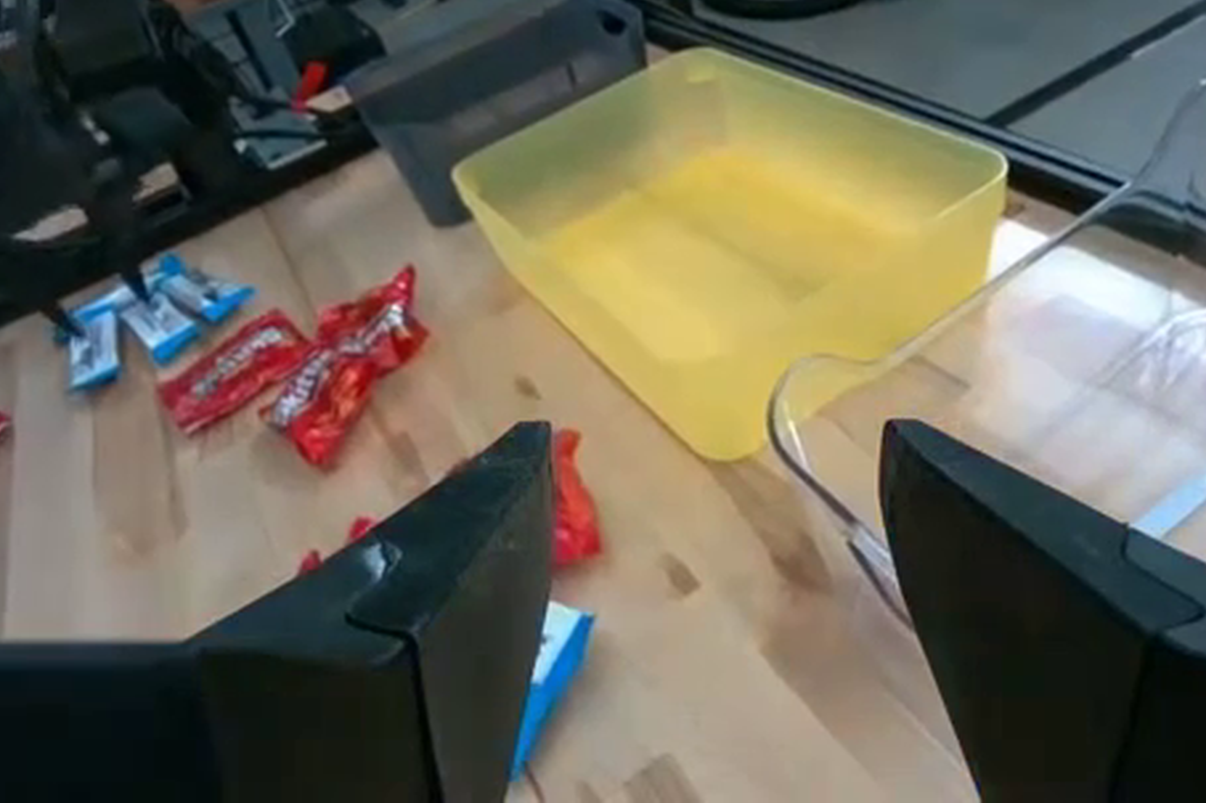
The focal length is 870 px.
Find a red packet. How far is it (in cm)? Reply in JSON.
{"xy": [253, 361], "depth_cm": 45.7}
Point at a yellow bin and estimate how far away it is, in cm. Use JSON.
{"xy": [743, 223], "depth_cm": 47.1}
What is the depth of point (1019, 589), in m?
0.075
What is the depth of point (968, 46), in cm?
210.8
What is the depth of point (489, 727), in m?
0.077
